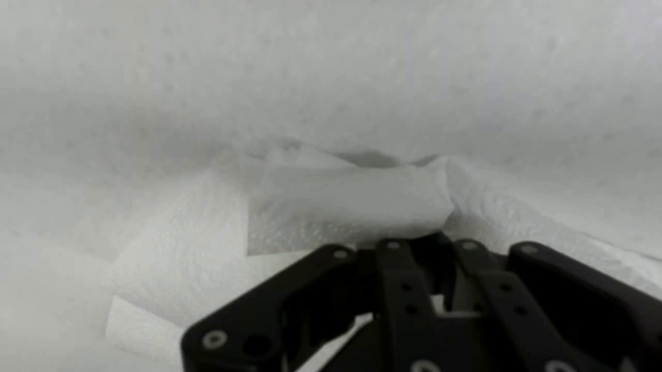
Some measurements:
**Question:** Quick sanity check: point (499, 158) more than 6 cm out from the camera?
1) Yes 2) No
**Answer:** 1) Yes

**Question:** Quick sanity check: point (420, 151) more than 30 cm out from the camera?
1) No 2) Yes
**Answer:** 1) No

**Question:** Quick sanity check: point (169, 209) more than 39 cm out from the camera?
1) No 2) Yes
**Answer:** 1) No

**Question:** Quick sanity check: point (416, 102) more than 7 cm out from the camera?
1) No 2) Yes
**Answer:** 2) Yes

**Question:** Quick sanity check: point (120, 352) more than 20 cm out from the camera?
1) Yes 2) No
**Answer:** 1) Yes

**Question:** Quick sanity check: point (113, 50) more than 28 cm out from the camera?
1) Yes 2) No
**Answer:** 2) No

